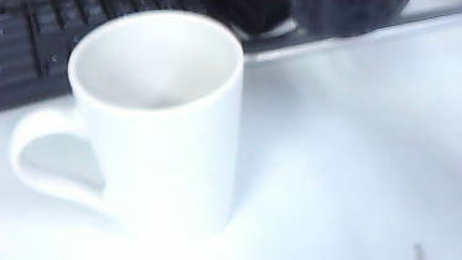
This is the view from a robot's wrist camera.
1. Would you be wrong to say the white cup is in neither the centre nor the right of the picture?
No.
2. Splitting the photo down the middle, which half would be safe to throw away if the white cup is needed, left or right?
Right.
